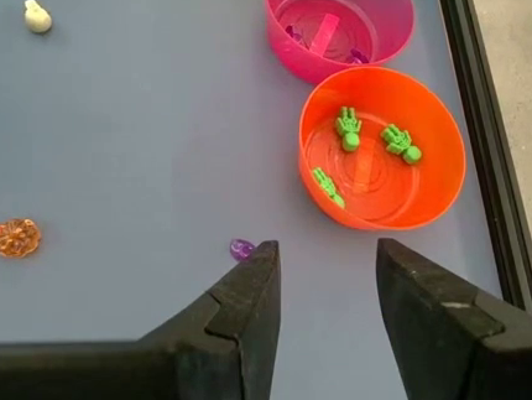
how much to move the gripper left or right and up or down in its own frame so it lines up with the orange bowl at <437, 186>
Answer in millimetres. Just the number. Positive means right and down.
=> (+96, +40)
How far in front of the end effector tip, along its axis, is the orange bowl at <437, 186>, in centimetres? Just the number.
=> 17.6
